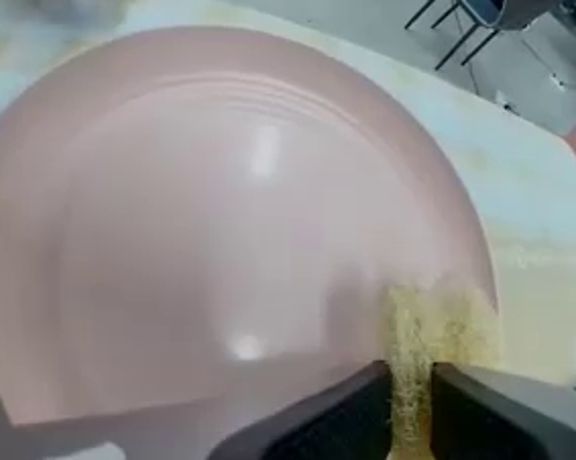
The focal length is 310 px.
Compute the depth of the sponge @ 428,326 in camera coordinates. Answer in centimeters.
10.0 cm.
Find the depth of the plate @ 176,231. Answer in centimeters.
14.9 cm.
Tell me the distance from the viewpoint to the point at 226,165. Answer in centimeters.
16.4 cm.
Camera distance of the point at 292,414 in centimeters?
8.0 cm.
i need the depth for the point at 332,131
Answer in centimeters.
17.6 cm.
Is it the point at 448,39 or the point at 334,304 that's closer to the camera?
The point at 334,304.
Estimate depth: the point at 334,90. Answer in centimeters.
16.9 cm.
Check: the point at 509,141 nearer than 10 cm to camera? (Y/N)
N.
